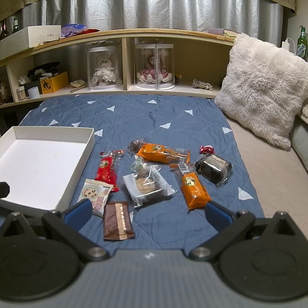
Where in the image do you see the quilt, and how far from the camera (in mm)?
(150,114), 605 mm

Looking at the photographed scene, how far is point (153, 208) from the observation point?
32.9cm

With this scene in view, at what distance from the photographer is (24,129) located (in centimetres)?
45.2

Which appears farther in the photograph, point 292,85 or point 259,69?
point 259,69

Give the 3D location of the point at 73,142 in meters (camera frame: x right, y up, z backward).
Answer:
(-0.232, 0.034, -0.476)

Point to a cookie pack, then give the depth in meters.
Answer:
(95,194), 0.322 meters

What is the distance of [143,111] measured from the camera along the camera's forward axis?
2.039 feet

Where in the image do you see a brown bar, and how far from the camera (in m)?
(117, 220), 0.293 m

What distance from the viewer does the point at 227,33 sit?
58.0cm

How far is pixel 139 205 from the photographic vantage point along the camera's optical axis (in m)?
0.320

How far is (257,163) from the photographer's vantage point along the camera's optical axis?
454 millimetres

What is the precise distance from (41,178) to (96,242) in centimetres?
22.1

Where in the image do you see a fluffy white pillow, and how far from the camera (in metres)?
(265, 90), 0.482 metres

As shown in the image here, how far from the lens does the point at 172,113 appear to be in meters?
0.612

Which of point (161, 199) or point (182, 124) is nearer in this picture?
point (161, 199)

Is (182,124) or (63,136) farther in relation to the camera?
(182,124)

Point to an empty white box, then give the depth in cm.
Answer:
(89, 144), 42.5 cm

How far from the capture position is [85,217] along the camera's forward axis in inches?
4.48

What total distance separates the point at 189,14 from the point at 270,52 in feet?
1.825

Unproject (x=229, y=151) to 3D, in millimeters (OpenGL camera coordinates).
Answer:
(216, 8, -471)

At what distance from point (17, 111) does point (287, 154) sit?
4.553ft

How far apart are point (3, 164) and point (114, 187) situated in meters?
0.364

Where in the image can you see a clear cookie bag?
[147, 186]
